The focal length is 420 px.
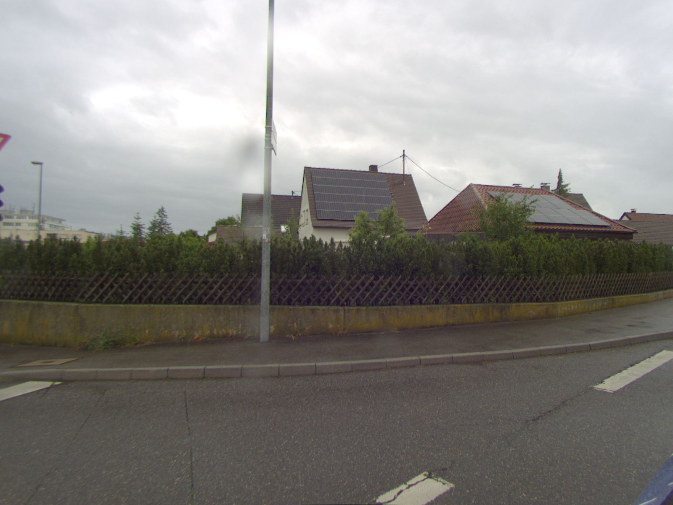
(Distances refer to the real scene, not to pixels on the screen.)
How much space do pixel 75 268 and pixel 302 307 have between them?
4.67 metres

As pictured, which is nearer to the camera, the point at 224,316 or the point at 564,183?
the point at 224,316

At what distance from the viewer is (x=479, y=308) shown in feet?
28.1

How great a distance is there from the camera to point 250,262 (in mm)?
8324

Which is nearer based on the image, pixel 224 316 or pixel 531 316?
pixel 224 316

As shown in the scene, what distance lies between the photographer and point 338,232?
100 ft

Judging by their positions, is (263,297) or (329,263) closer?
(263,297)

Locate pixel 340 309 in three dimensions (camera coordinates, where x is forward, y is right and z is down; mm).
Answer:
(7764, 76, 1009)

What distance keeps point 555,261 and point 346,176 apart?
25.5 metres

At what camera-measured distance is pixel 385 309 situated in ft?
26.3

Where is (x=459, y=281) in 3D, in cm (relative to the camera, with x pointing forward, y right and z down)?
(853, 254, 57)

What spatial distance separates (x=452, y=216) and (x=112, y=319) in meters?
17.7

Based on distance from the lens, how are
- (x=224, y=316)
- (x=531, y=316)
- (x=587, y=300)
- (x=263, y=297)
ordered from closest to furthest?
(x=263, y=297) → (x=224, y=316) → (x=531, y=316) → (x=587, y=300)

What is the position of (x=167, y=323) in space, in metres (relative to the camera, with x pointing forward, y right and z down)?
(7.89, -3.13, 1.26)

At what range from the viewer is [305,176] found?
112 ft

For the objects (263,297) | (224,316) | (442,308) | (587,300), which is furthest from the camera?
(587,300)

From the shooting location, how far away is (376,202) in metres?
32.6

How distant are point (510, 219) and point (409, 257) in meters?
7.26

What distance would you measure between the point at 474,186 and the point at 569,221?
480 cm

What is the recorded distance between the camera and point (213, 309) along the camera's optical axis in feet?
25.7

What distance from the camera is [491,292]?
8.77m

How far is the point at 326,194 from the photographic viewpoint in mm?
32073

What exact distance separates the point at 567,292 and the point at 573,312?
0.82 metres
